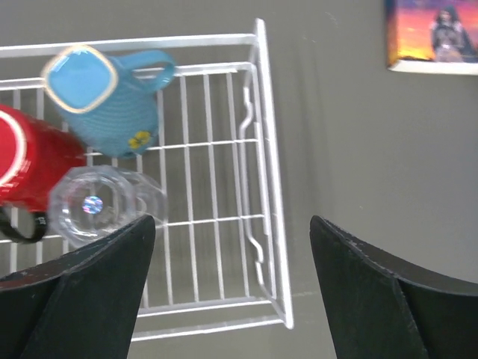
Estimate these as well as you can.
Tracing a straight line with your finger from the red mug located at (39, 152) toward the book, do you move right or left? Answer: right
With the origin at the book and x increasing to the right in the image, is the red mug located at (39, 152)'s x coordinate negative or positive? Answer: negative
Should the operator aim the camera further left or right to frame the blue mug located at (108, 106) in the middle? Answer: left
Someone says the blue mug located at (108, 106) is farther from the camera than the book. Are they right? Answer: no
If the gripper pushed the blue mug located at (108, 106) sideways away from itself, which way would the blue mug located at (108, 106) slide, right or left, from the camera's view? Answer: left
